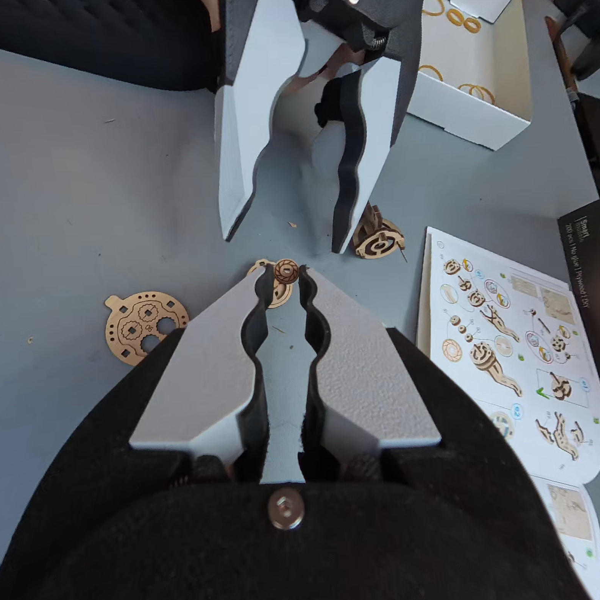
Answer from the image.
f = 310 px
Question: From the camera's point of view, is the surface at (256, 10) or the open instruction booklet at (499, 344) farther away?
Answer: The open instruction booklet at (499, 344) sits farther back.

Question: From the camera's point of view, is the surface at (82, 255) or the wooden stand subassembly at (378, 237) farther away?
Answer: The wooden stand subassembly at (378, 237) sits farther back.

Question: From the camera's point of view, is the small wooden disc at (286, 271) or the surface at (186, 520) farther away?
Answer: The small wooden disc at (286, 271) sits farther back.

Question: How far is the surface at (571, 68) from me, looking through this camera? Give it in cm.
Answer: Its depth is about 36.6 centimeters.

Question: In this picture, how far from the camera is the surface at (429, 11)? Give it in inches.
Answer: Depth: 12.3 inches.

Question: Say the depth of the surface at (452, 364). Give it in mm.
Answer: The depth is 197 millimeters.

